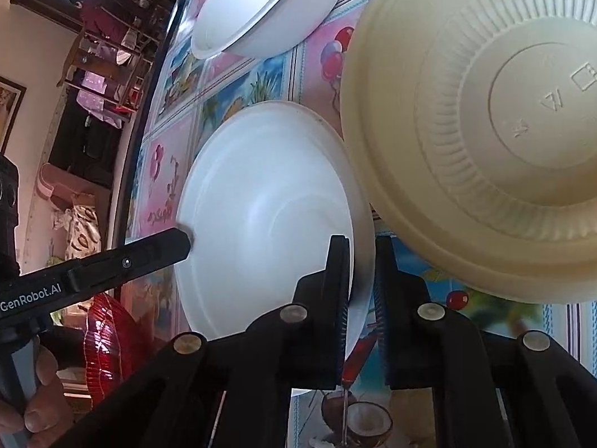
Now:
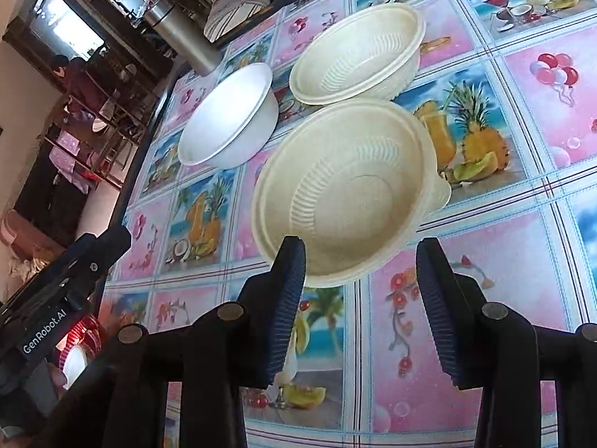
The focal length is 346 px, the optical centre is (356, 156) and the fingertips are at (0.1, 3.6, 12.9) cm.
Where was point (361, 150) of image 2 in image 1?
out of view
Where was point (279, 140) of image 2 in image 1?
out of view
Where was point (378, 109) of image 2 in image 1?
out of view
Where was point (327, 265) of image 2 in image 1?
[503, 217]
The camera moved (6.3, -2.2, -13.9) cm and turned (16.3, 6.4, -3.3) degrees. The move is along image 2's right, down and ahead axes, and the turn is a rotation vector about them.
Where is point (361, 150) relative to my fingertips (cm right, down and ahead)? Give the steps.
Match in image 1: out of view, so can't triangulate
Estimated depth: about 29.1 cm
Right of the camera = (x - centre x) * depth / focal length = (361 - 356) * 29.1 / 346 = 0.4 cm
Down from the camera = (y - centre y) * depth / focal length = (150 - 156) * 29.1 / 346 = -0.5 cm
Offset = (right, down, depth) - fingertips = (0.4, -0.5, 29.1) - (0.1, 3.6, 12.9) = (0.3, -4.1, 16.2) cm
Between the fingers? no
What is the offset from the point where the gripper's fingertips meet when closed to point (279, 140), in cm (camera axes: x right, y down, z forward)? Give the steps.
Match in image 1: out of view, so can't triangulate
Estimated depth: about 37.6 cm
Right of the camera = (x - centre x) * depth / focal length = (279 - 356) * 37.6 / 346 = -8.4 cm
Down from the camera = (y - centre y) * depth / focal length = (140 - 156) * 37.6 / 346 = -1.7 cm
Offset = (right, down, depth) - fingertips = (-8.4, -1.7, 37.6) - (0.1, 3.6, 12.9) = (-8.5, -5.3, 24.7) cm
Between the fingers? no
